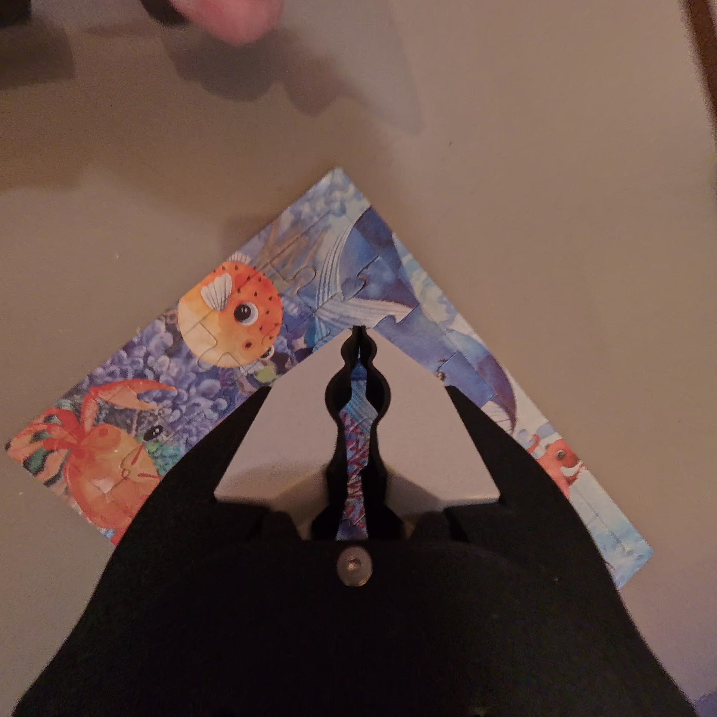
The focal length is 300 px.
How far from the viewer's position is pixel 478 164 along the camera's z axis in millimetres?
167

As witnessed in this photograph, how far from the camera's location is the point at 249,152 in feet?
0.50

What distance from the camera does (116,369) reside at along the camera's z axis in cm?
15.1

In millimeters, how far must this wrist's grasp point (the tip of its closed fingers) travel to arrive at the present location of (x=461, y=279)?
67

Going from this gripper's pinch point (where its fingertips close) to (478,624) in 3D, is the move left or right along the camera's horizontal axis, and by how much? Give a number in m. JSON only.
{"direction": "right", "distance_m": 0.017}

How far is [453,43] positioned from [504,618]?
9.46 inches

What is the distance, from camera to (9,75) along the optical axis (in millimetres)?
139

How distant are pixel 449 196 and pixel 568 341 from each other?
110 millimetres

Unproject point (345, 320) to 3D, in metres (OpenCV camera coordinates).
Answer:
(-0.007, -0.021, 0.163)

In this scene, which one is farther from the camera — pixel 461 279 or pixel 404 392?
pixel 461 279

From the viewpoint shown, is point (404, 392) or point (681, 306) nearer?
point (404, 392)

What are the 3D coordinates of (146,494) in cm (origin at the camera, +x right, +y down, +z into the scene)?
(-11.0, 7.0, 15.6)

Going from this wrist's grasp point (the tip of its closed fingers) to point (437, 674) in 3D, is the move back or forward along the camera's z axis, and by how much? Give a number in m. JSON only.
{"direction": "back", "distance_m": 0.113}

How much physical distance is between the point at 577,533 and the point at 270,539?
5.9cm

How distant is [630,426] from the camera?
186 millimetres

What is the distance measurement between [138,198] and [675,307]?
309 mm

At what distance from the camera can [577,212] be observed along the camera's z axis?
17.4 centimetres

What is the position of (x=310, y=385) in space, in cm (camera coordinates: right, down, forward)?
(-1.5, 0.8, 9.5)

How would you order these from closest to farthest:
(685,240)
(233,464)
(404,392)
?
(233,464)
(404,392)
(685,240)

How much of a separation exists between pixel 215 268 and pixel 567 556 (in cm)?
17.0

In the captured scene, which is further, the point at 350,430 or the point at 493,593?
the point at 350,430

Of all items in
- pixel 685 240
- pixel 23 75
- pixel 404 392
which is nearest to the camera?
pixel 404 392

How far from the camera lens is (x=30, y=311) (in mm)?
145

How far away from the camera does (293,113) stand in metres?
0.15

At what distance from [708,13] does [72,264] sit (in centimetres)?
38.3

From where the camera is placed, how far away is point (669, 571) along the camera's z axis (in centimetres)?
19.5

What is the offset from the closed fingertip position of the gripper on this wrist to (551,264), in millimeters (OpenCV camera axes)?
(112, -40, 22)
